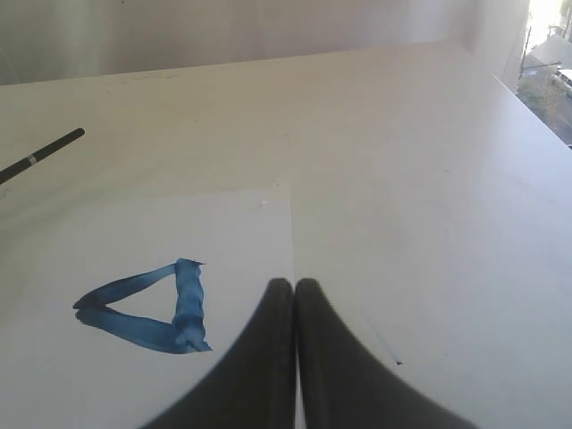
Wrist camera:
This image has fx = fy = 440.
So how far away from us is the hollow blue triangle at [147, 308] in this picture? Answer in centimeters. ~32.5 centimeters.
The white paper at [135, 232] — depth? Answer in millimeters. ~395 millimeters.
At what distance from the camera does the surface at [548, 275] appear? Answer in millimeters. ~319 millimeters.
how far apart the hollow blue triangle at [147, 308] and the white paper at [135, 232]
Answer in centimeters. ~9.2 centimeters.
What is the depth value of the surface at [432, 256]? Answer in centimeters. ~34.3 centimeters.
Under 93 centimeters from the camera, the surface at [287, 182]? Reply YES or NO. YES.
